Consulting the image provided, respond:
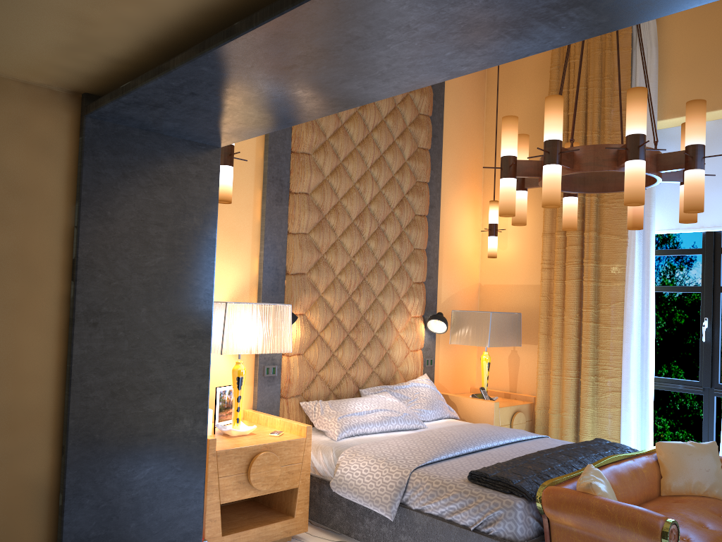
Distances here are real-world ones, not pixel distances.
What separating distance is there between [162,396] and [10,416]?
55 cm

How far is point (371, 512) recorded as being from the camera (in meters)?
3.62

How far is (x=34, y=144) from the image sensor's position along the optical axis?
226cm

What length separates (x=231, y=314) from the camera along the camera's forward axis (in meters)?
3.55

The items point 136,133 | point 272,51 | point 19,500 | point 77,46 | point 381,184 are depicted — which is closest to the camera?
point 272,51

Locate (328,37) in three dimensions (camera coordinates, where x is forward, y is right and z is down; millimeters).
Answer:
(1567, -82, -617)

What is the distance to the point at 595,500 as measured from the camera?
2.81 meters

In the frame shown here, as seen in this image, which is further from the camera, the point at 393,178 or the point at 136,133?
the point at 393,178

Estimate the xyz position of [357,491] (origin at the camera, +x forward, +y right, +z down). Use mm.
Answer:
(3595, -18, 1191)

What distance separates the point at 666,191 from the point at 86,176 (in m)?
4.51

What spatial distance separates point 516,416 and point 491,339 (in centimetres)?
70

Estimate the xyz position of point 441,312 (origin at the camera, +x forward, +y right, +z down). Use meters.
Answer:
(5.50, 0.70, 0.25)

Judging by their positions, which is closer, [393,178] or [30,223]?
[30,223]

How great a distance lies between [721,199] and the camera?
4.83 meters

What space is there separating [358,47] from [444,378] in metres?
4.49

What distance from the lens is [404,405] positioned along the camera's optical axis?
4698 mm

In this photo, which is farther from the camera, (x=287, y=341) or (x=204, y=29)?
(x=287, y=341)

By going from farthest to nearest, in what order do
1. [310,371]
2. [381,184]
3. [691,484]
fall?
1. [381,184]
2. [310,371]
3. [691,484]

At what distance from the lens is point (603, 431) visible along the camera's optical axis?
5036 mm

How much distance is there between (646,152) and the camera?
307cm

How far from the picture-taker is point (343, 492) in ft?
12.0

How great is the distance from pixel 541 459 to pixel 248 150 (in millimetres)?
2734

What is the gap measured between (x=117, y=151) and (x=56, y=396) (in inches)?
37.6
